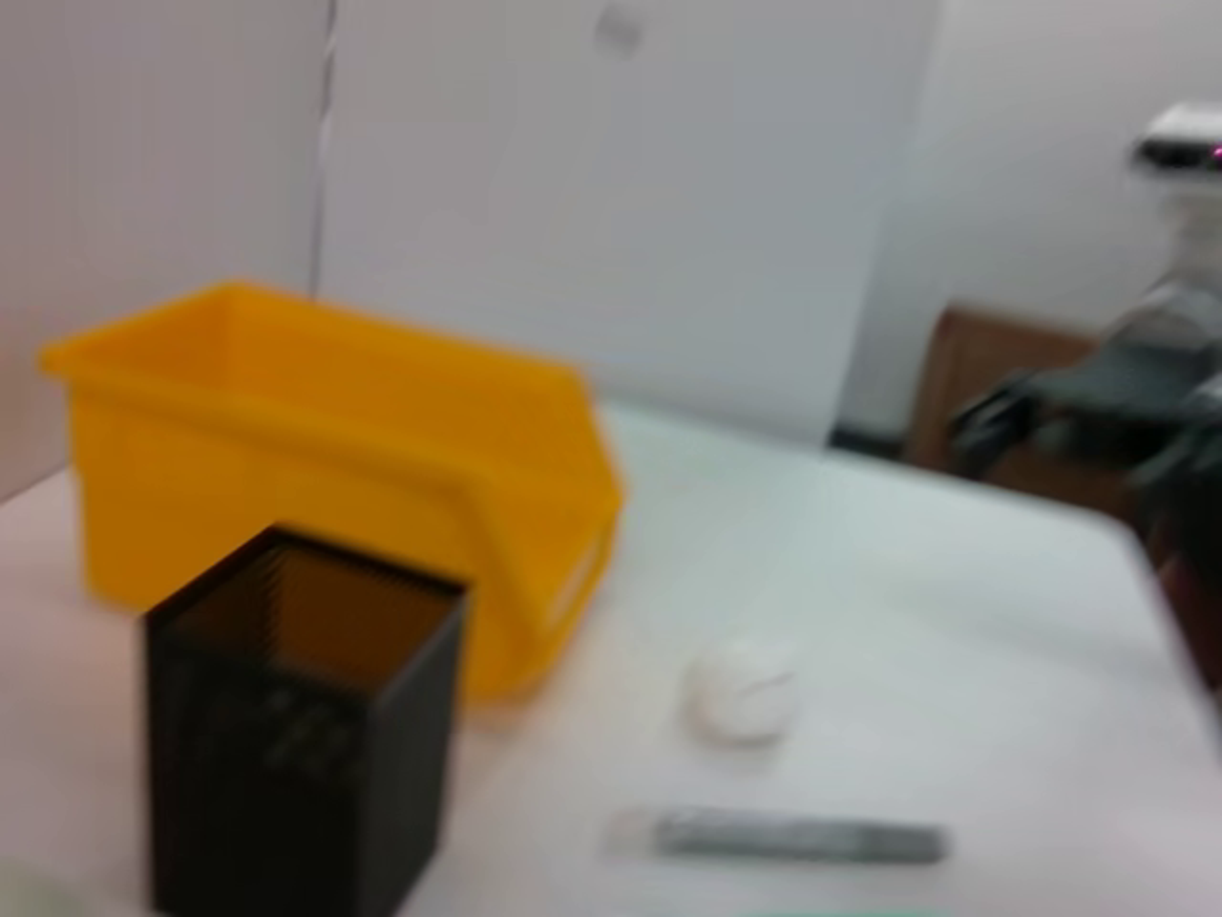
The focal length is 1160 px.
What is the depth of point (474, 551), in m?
0.435
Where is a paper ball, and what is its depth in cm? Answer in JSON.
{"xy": [741, 694], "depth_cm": 48.3}
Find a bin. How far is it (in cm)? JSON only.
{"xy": [323, 459], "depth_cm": 43.9}
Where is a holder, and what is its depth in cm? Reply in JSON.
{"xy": [306, 744], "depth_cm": 31.6}
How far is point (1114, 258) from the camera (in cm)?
267.3
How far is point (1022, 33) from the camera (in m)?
2.497
